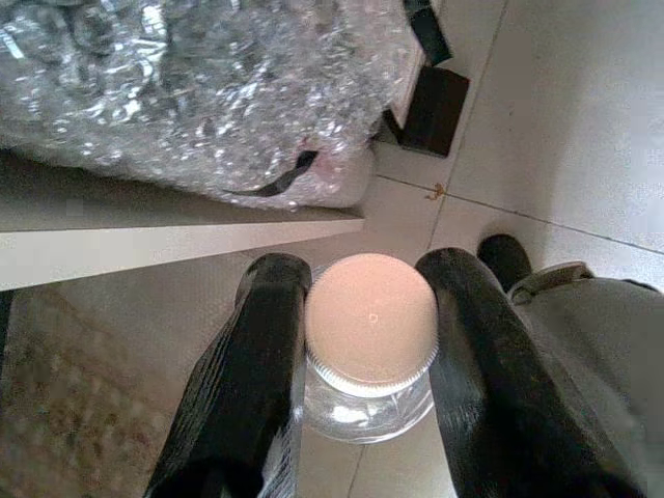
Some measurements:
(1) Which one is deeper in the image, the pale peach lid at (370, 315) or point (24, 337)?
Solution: point (24, 337)
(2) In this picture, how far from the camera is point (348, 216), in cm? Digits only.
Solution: 60.3
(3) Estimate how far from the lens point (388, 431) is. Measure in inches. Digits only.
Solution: 4.5
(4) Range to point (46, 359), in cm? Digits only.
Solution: 88.0
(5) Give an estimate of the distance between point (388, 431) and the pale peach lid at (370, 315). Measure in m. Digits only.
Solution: 0.052
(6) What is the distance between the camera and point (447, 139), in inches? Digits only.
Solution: 23.0
